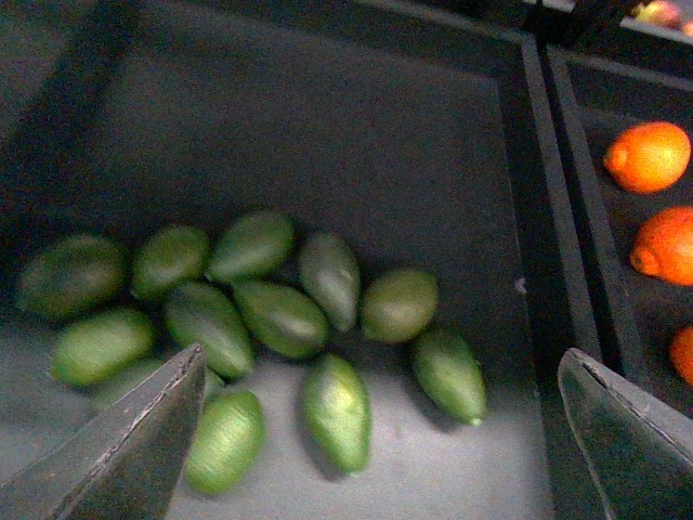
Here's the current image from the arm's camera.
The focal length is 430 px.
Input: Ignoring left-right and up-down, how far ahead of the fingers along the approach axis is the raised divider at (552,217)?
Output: 0.370 m
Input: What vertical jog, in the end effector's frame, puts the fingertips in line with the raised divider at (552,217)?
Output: Down by 0.125 m
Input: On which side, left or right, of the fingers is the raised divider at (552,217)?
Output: Right
